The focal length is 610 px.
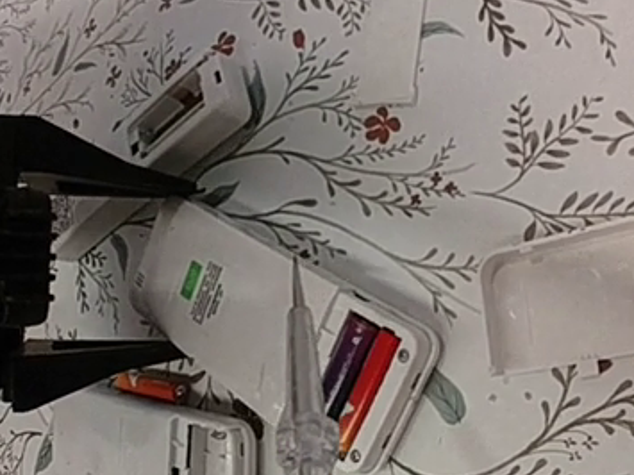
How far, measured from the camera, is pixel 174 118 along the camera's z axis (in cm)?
27.0

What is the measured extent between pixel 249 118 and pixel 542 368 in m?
0.155

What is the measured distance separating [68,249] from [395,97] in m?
0.194

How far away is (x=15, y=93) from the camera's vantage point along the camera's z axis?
0.427 meters

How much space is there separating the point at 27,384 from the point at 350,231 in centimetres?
13.0

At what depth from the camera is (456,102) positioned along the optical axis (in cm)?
19.9

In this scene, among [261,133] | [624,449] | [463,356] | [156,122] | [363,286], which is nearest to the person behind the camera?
[624,449]

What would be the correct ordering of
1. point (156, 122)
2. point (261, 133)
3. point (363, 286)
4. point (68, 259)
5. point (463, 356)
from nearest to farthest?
point (463, 356) → point (363, 286) → point (261, 133) → point (156, 122) → point (68, 259)

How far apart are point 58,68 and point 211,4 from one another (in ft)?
0.520

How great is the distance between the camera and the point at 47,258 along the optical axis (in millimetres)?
144

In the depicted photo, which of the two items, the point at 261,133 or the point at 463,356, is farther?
the point at 261,133

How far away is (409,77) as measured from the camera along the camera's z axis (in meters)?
0.211

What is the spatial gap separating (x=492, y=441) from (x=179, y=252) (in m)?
0.145

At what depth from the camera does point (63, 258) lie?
31.5 cm

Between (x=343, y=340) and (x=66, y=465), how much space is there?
0.583 ft

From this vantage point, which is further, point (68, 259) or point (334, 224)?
point (68, 259)

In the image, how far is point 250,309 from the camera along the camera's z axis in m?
0.222

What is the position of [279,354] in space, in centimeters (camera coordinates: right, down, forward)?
(-1.3, 4.1, 21.1)

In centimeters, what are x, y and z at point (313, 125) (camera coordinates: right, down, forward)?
(-0.1, -4.3, 23.5)

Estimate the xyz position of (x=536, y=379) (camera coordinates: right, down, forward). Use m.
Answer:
(0.064, 0.041, 0.167)

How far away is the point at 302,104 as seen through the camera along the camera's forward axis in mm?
240

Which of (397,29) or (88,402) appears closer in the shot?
(397,29)

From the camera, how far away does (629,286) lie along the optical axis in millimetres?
153
